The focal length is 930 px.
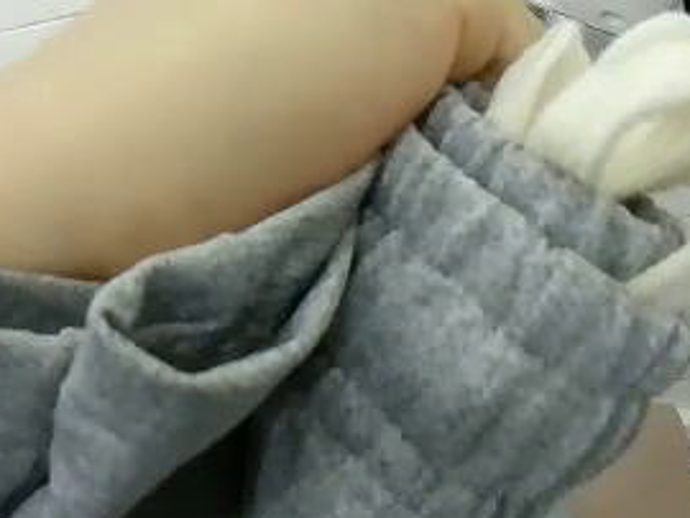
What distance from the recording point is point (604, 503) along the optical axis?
2.523 feet

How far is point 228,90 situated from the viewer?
0.133 metres

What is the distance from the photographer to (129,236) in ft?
0.437

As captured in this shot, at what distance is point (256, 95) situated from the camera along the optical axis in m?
0.133

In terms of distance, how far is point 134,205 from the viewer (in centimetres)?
13.2
